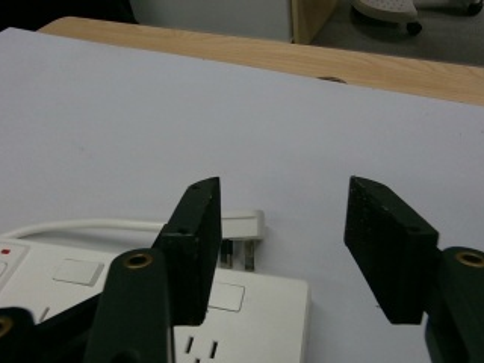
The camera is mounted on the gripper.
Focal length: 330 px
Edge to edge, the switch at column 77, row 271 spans 1.4 cm.
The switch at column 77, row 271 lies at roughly 19.6 cm from the camera.
